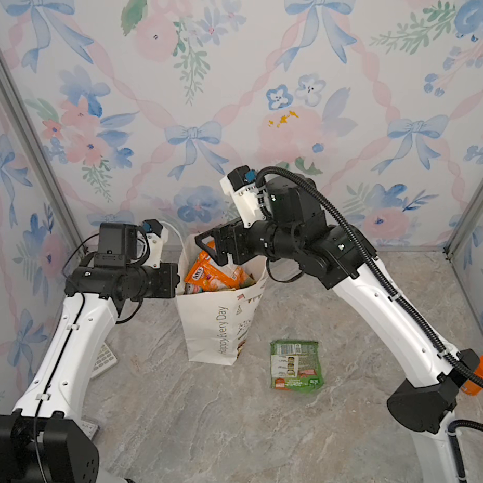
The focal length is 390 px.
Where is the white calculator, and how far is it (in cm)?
(105, 359), 97.2 cm
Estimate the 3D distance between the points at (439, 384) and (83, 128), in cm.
95.0
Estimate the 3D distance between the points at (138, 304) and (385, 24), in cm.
76.0
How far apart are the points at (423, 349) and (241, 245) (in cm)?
30.5
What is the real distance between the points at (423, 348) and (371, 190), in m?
0.718
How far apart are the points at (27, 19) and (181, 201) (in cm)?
52.4
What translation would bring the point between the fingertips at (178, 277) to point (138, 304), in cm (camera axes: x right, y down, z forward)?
-5.4, 5.3, -11.1
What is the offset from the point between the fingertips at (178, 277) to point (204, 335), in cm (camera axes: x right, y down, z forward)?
4.8, 13.0, 6.5
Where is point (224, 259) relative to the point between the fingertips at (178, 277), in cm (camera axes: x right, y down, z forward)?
10.7, -2.4, -18.4
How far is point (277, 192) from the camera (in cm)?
53.2
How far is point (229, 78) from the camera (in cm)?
88.7
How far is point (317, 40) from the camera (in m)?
0.825
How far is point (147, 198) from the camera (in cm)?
112.4
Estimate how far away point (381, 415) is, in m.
0.897
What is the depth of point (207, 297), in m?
0.792
